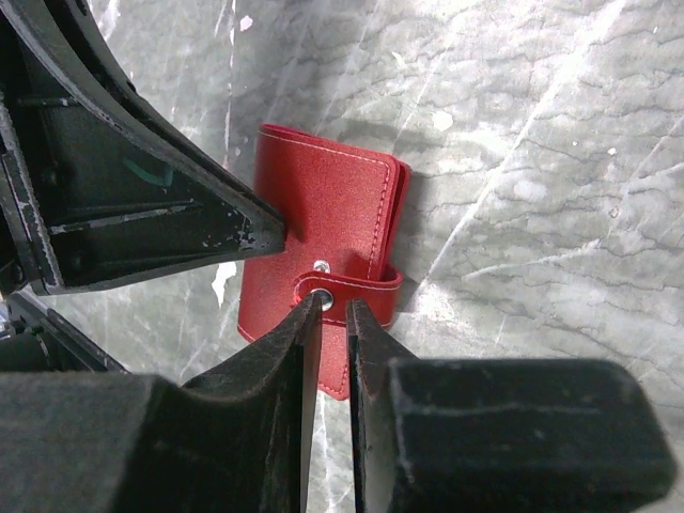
At what distance from the camera does point <518, 248> appear?
(A) 0.14 m
(B) 0.09 m
A
At what distance from the camera does point <1, 197> appear?
(A) 0.13 m
(B) 0.25 m
(C) 0.07 m
A
At what distance from the camera does point <329, 412> appear?
(A) 0.21 m
(B) 0.31 m
A
At what distance from the camera does point <358, 165> appear?
(A) 0.16 m
(B) 0.34 m
A
At what distance from the camera does point <346, 279> appear?
(A) 0.16 m
(B) 0.02 m
(C) 0.04 m
(D) 0.08 m
A
